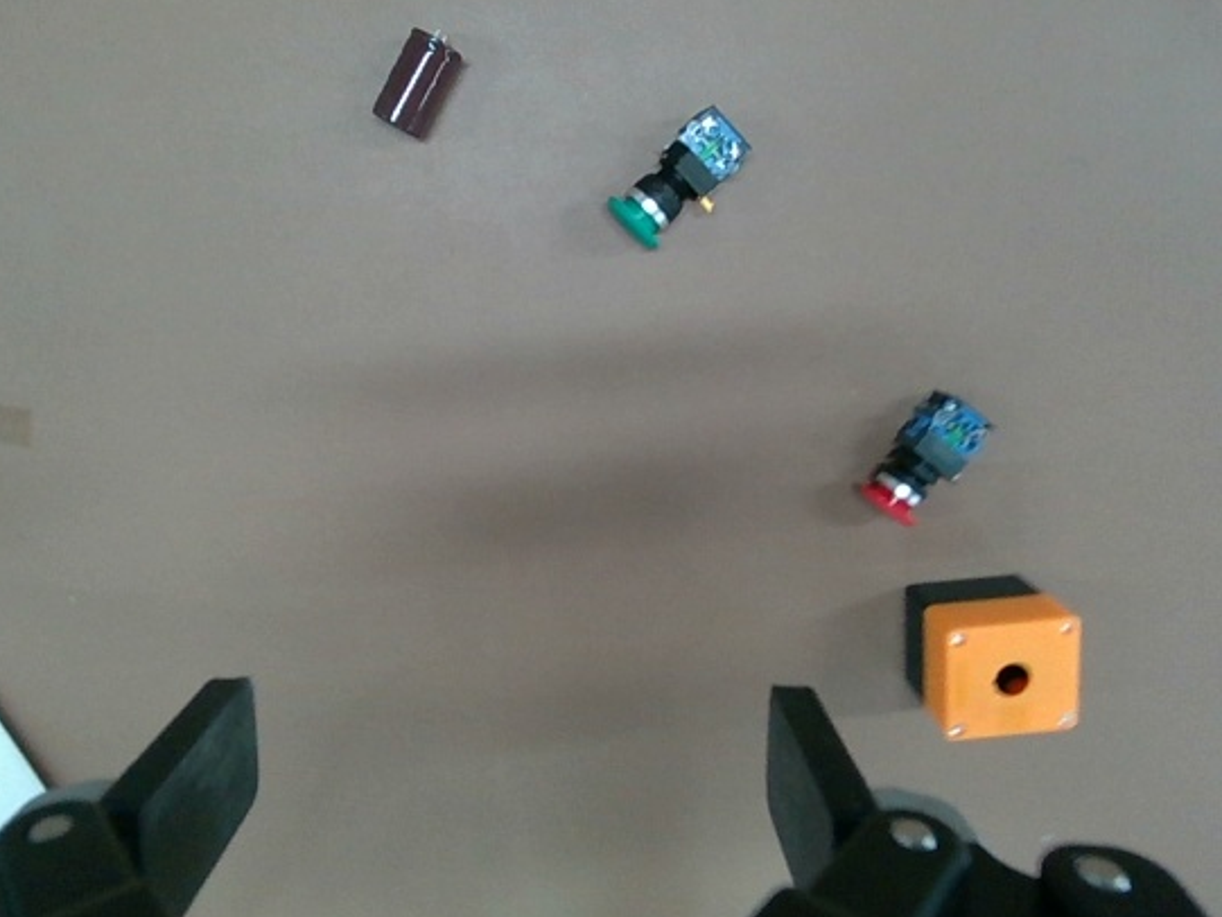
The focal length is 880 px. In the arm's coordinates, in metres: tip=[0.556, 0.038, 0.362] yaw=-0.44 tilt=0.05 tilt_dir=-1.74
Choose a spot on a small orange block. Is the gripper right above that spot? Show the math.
Small orange block: pixel (994, 658)
Where the gripper would land: (544, 385)
Gap right in the picture ≈ 0.256 m
Gap up in the picture ≈ -0.152 m
Picture right, in the arm's axes = (cos(yaw), sin(yaw)) = (cos(-0.44), sin(-0.44)) = (0.905, -0.426)
Picture up, in the arm's axes = (-sin(yaw), cos(yaw)) = (0.426, 0.905)
Move = gap right × picture right + gap up × picture up = 0.256 × (0.905, -0.426) + (-0.152) × (0.426, 0.905) = (0.167, -0.247) m
Goal = tip + move = (0.556, 0.038) + (0.167, -0.247) = (0.723, -0.209) m
Length of the move = √(0.167² + (-0.247)²) = 0.298 m
Lined up (within 0.02 m)? 0.298 ≥ 0.02, so no
